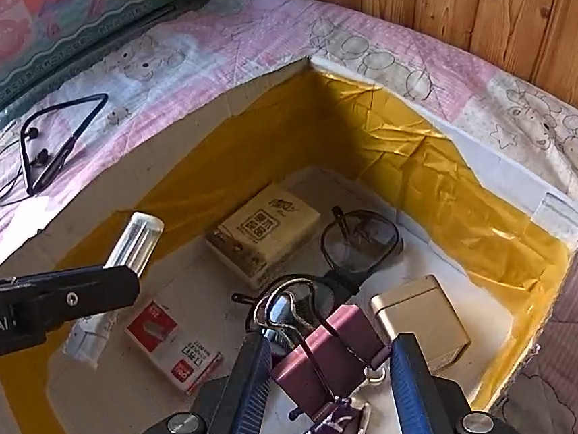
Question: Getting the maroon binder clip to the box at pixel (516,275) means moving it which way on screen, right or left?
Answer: right

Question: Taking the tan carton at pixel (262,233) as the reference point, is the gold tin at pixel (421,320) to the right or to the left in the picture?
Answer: right

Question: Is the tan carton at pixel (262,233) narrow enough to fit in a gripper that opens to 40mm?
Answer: nope

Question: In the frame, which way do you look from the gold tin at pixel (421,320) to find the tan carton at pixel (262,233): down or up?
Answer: up

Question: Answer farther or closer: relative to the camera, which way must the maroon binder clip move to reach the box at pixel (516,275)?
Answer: farther

